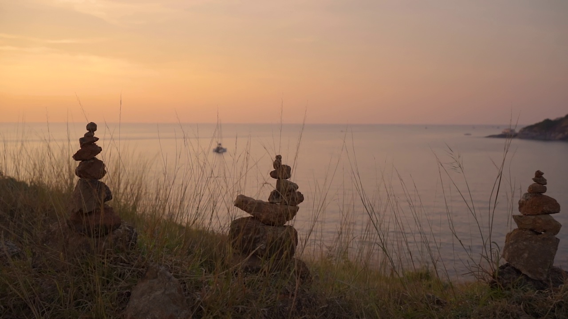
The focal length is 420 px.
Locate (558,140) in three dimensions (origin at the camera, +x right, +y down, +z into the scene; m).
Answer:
(29.45, -2.02, 45.47)

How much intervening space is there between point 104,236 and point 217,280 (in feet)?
3.37

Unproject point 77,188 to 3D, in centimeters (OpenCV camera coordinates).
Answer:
(-160, 23, 328)

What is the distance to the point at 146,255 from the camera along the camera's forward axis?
342cm

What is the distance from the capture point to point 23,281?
3115 millimetres

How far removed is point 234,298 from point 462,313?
189 centimetres

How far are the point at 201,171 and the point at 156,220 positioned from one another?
0.84 meters

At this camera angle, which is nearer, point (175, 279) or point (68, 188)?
point (175, 279)

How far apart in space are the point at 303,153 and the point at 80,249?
1071 inches

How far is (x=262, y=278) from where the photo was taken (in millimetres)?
3641

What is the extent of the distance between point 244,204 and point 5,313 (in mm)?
1943

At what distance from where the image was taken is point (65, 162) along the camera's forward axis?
24.3 ft

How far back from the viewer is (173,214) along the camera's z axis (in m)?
4.27

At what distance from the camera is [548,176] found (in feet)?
66.7

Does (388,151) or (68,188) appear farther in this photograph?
(388,151)

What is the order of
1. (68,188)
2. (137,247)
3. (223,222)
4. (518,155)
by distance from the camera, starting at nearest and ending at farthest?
(137,247), (68,188), (223,222), (518,155)

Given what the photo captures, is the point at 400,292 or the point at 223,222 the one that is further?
the point at 223,222

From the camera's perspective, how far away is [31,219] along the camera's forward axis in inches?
188

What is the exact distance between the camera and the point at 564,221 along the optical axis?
1091cm

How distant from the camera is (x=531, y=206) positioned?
3752 millimetres

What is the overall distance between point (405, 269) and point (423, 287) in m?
2.80

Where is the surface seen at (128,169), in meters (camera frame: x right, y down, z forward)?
(-3.30, 0.21, 8.97)

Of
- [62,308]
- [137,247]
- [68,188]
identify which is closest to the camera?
[62,308]
